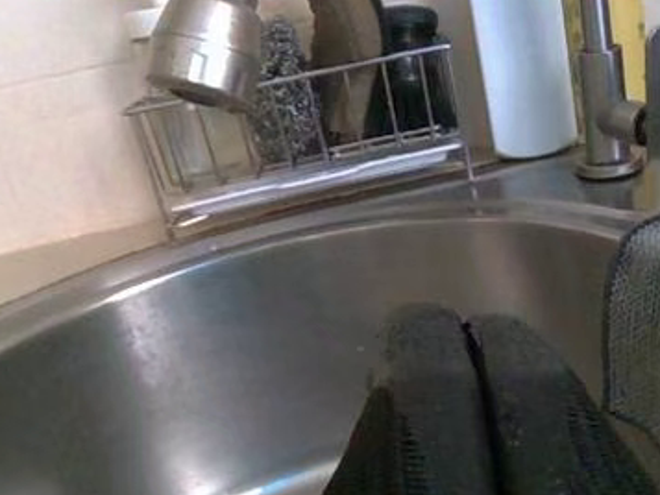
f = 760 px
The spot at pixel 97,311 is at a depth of 0.427m.
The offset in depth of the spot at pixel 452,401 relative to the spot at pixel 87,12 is -0.437m.
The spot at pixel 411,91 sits 0.456m from the camera.
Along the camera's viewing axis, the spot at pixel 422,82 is 0.454m out.
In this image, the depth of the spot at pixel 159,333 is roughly 0.439m.
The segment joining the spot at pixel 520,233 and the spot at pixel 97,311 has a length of 0.235m.
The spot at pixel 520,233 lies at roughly 0.400m from the camera.
